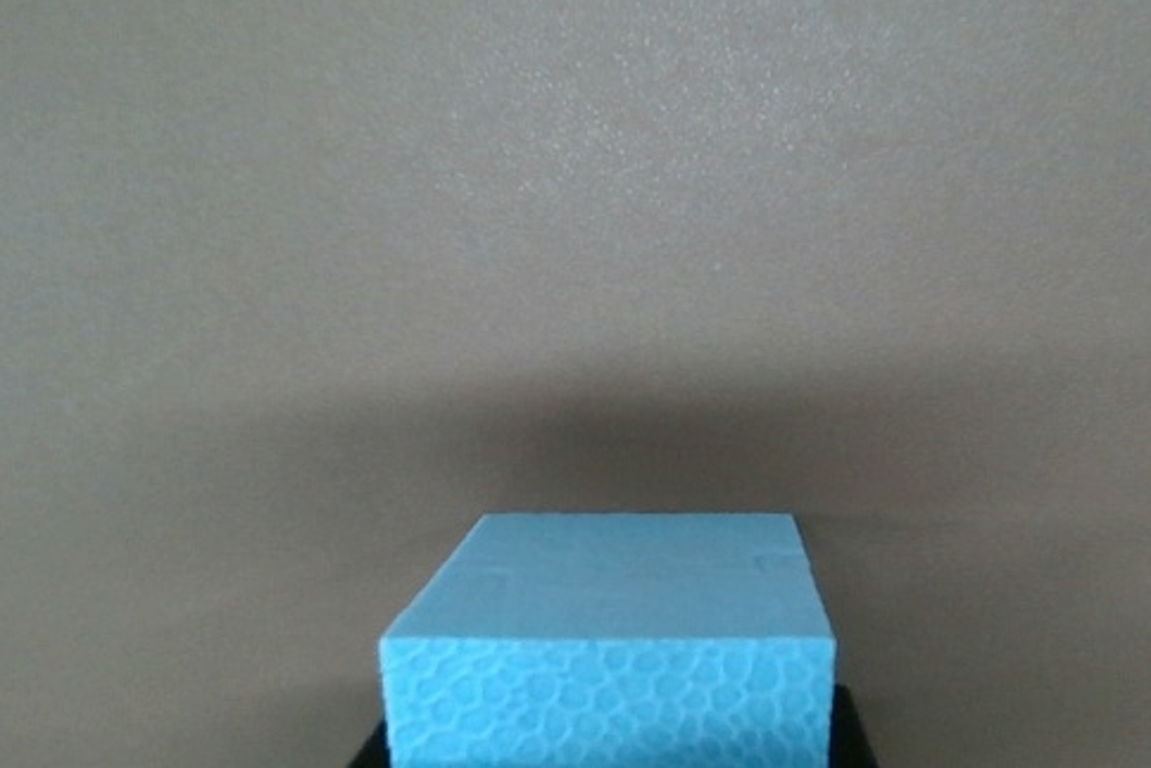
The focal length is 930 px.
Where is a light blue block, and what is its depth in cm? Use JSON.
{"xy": [607, 683], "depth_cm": 12.1}
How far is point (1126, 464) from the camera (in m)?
0.163
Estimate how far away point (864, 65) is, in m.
0.154
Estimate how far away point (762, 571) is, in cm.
14.3
